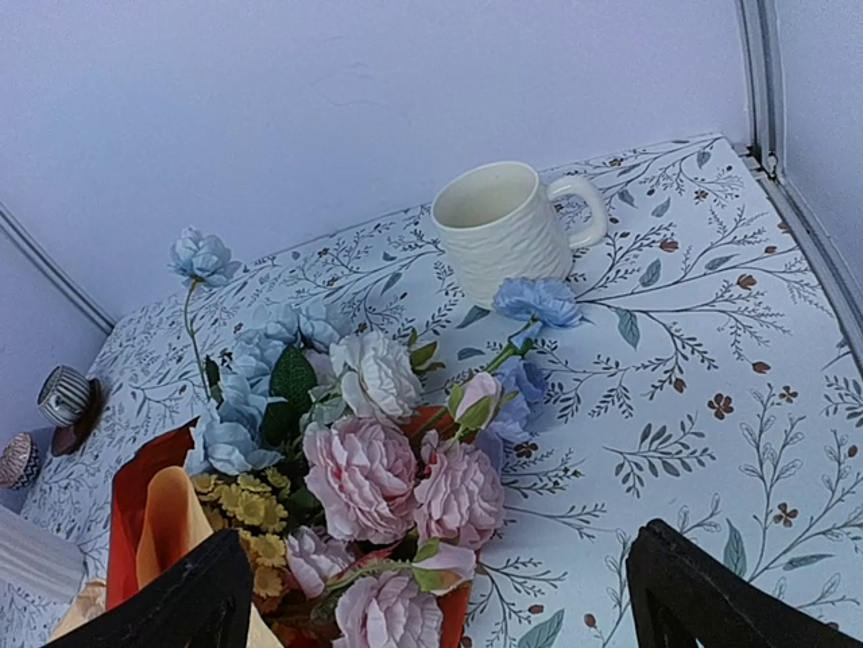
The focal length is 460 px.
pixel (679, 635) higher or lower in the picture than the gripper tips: Lower.
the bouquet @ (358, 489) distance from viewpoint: 23 cm.
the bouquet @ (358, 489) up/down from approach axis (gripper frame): Down 9 cm.
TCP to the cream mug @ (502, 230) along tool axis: 25 cm.
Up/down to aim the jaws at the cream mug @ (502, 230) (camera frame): Up.
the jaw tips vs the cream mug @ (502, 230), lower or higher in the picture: Lower.
